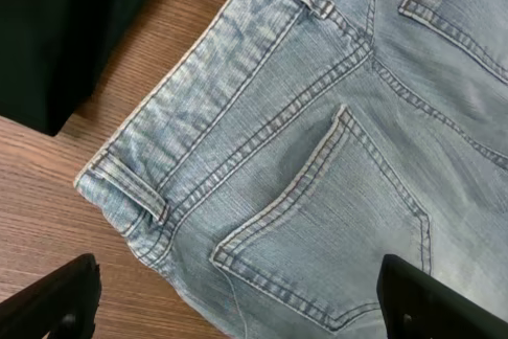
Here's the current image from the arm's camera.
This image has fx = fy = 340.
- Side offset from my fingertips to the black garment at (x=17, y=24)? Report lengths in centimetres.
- 10.0 cm left.
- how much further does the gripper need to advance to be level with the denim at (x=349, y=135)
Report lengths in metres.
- About 0.141 m.
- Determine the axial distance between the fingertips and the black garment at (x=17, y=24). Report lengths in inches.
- About 3.5 in.
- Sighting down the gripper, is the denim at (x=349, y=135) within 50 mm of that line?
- No.
